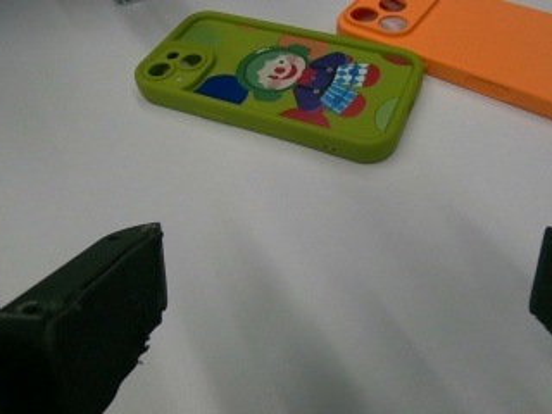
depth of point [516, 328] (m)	0.128
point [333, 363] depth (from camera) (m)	0.133
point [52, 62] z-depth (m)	0.253
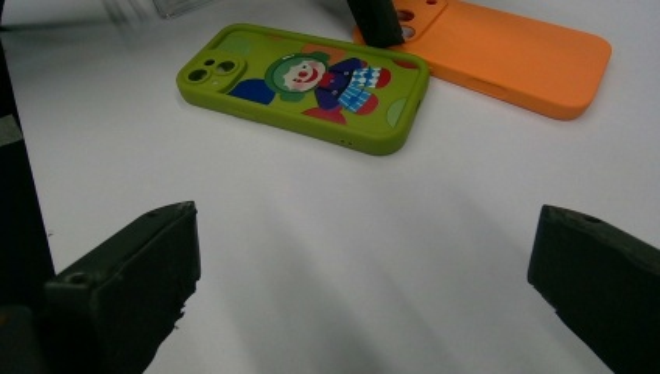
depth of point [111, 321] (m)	0.059
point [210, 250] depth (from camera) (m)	0.162
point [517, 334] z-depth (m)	0.131
